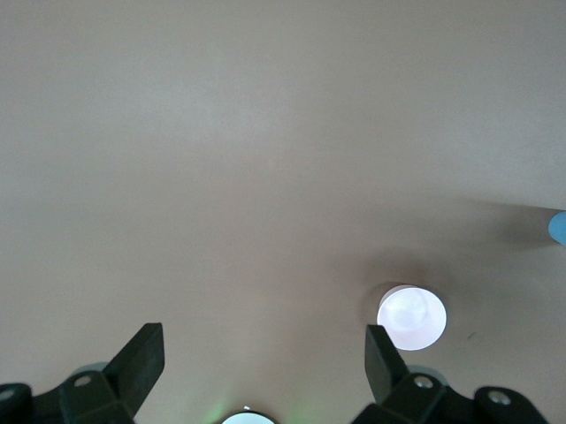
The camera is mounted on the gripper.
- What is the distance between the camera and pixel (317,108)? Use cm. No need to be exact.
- Roughly 59 centimetres.
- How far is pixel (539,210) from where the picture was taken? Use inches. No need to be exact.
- Approximately 23 inches.
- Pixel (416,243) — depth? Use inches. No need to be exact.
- The depth is 24 inches.
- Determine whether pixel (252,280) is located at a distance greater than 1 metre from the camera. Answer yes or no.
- no
